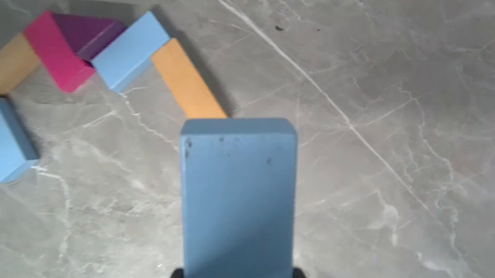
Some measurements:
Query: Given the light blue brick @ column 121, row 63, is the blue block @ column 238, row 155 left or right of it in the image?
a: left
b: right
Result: b
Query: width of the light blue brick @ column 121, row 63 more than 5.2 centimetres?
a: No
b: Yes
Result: a
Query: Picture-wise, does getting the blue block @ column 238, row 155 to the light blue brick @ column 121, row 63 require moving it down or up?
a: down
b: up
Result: b
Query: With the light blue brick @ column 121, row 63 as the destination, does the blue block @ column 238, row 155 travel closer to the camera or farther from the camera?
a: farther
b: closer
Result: a
